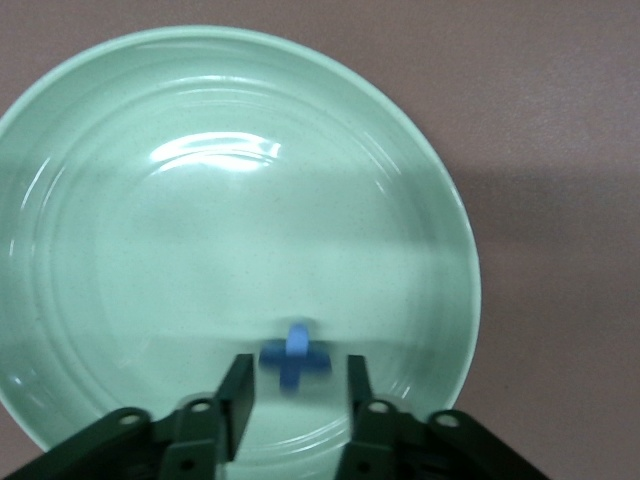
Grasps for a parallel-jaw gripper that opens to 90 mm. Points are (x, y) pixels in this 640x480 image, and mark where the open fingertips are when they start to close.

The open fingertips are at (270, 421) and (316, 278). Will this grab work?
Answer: No

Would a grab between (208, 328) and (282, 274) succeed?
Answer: No

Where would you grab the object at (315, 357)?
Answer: [[253, 388], [341, 327]]

